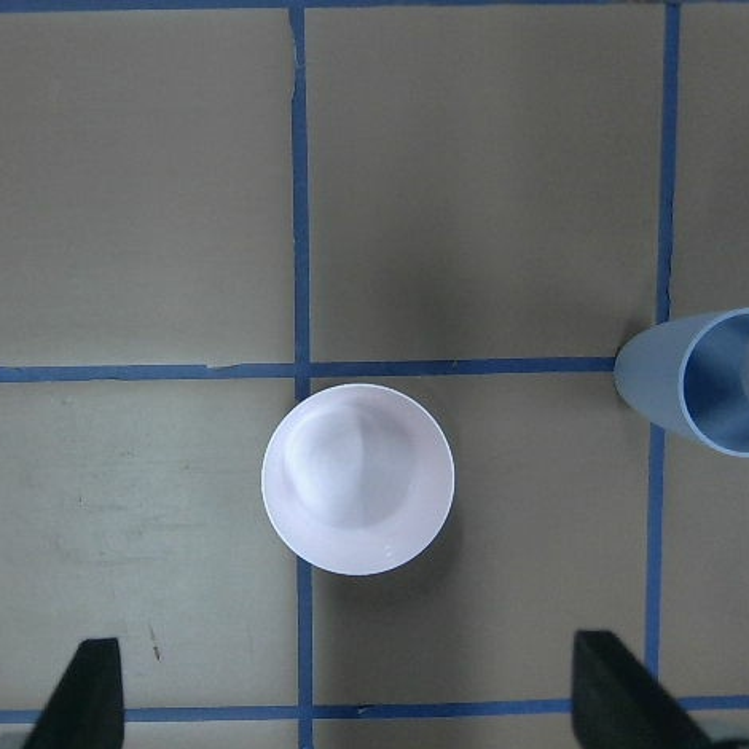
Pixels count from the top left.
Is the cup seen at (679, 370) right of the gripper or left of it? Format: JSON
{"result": "right"}
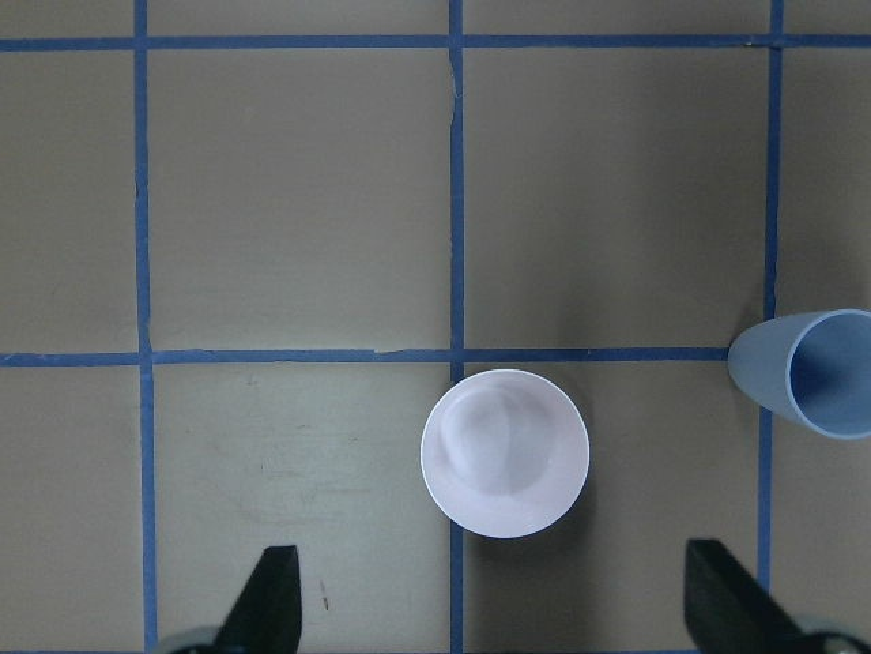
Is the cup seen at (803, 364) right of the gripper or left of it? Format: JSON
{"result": "right"}
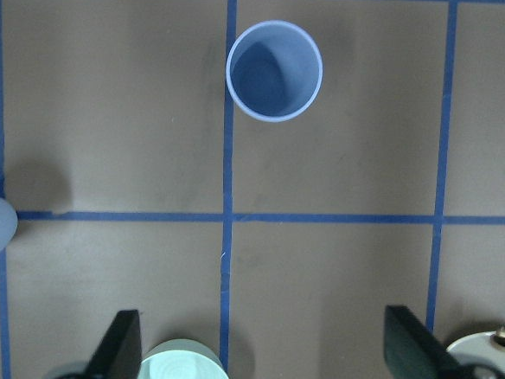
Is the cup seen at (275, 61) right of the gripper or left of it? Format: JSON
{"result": "right"}
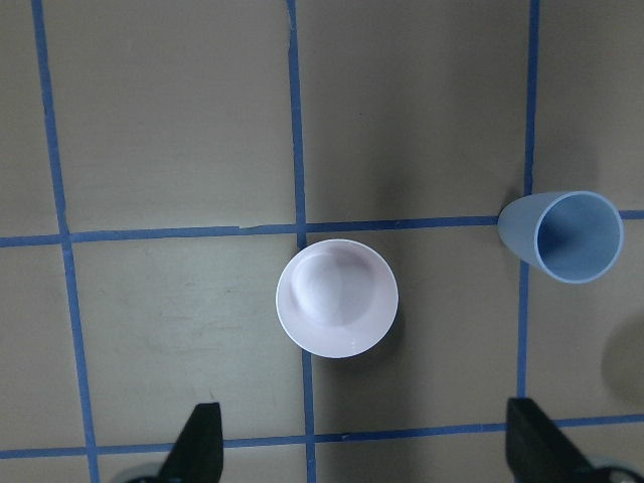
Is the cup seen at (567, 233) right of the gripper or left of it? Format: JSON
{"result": "right"}
